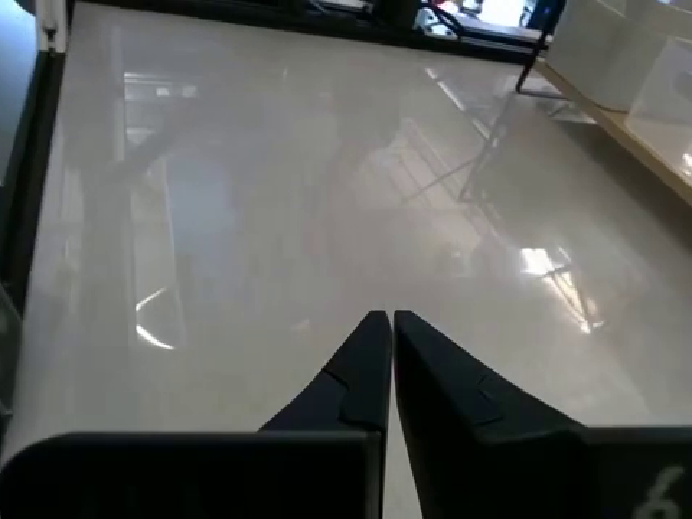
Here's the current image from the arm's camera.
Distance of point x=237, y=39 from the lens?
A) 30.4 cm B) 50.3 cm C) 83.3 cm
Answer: B)
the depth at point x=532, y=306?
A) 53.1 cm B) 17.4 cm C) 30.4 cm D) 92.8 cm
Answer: C)
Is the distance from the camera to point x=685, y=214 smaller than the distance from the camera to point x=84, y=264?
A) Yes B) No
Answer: B)
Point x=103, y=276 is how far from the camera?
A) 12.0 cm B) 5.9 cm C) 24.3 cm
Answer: C)
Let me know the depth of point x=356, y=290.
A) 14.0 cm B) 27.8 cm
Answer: B)
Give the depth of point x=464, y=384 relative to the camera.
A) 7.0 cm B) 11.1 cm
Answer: A)
